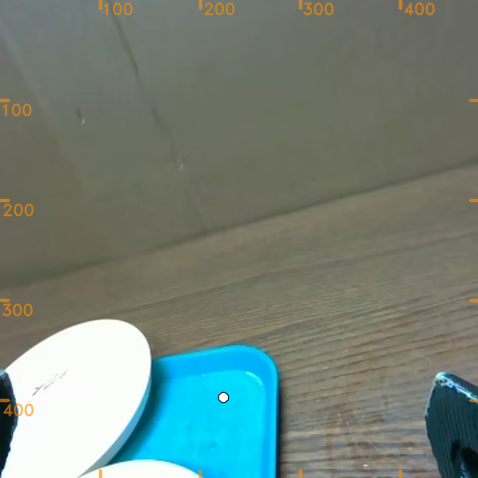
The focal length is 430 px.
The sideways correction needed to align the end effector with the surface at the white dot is two millimetres to the right.
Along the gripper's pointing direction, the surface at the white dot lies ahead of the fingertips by one hundred ninety-two millimetres.
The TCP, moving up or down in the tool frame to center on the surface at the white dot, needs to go one hundred ninety-two millimetres down.
